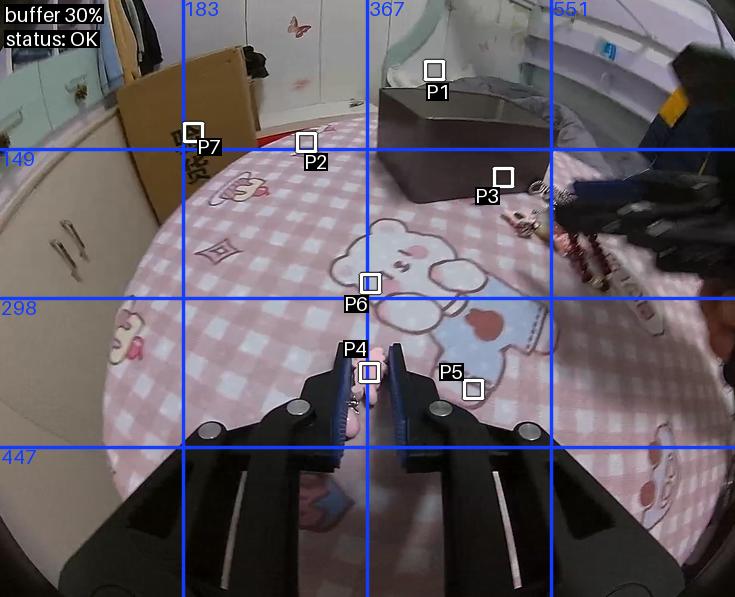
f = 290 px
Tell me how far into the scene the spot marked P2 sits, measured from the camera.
roughly 274 mm
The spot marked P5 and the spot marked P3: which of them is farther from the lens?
the spot marked P3
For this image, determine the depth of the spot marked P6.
roughly 158 mm
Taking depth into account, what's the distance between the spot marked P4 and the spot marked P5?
roughly 48 mm
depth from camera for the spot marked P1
roughly 1382 mm
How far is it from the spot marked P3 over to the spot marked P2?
roughly 201 mm
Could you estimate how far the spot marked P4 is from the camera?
roughly 123 mm
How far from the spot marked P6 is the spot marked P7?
roughly 949 mm
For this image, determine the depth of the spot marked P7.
roughly 709 mm
